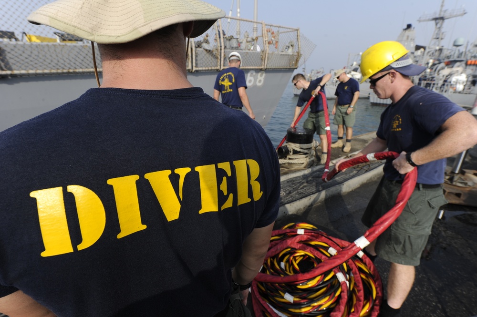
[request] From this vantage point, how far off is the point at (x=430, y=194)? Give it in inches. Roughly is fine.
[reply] 58in.
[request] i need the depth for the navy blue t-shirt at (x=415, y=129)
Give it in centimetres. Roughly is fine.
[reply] 145cm.
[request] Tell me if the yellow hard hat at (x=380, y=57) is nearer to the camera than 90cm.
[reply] No.
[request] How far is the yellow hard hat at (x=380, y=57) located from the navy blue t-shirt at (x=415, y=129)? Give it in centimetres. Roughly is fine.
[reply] 43cm.
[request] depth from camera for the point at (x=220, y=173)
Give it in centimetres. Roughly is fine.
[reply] 85cm.
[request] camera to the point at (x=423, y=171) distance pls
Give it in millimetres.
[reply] 1471mm.
